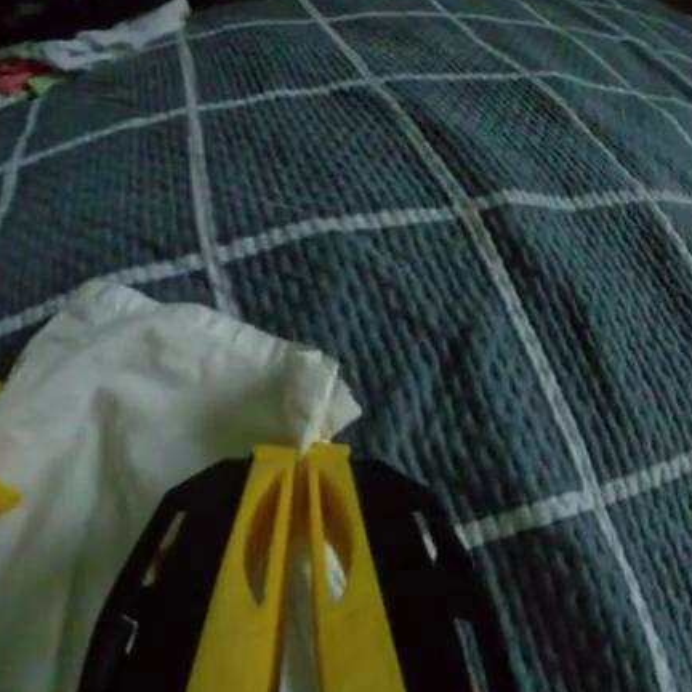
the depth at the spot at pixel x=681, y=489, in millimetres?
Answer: Roughly 239 mm.
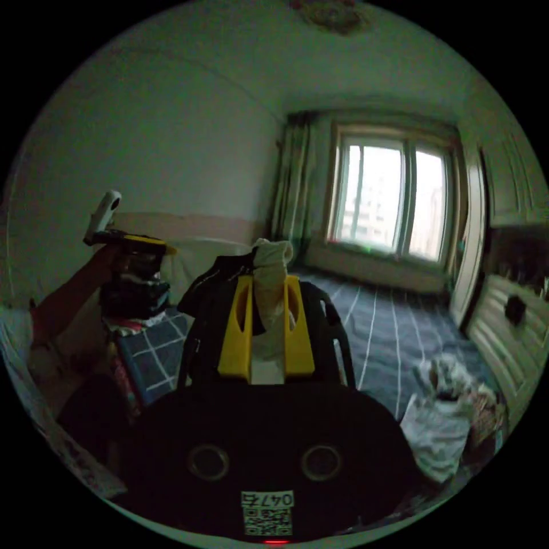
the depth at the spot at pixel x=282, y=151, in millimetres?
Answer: Roughly 2157 mm.
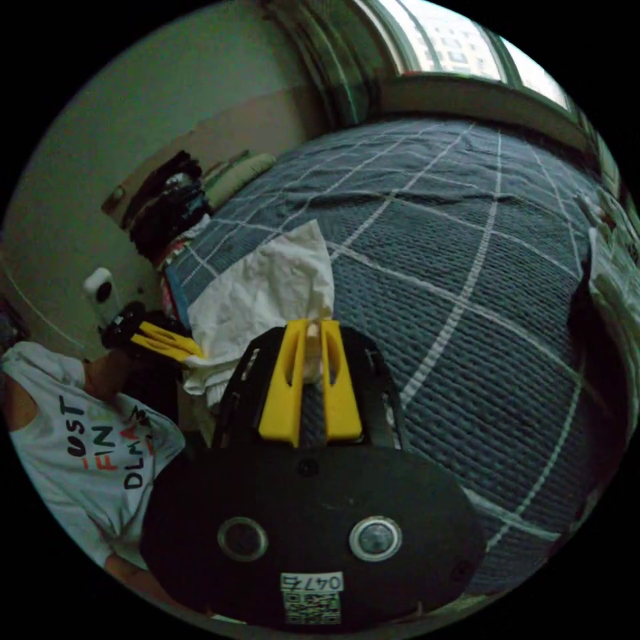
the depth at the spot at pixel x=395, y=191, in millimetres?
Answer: Roughly 366 mm.
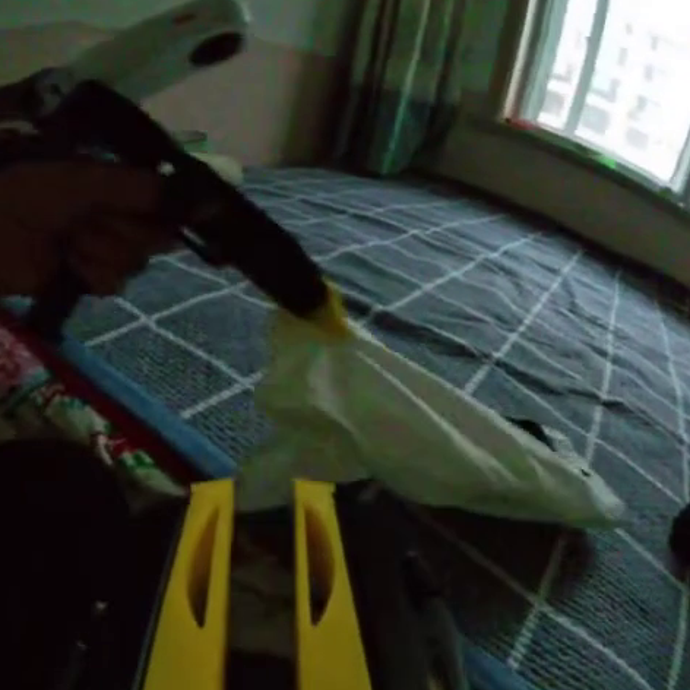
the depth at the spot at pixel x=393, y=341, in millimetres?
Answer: Roughly 739 mm.
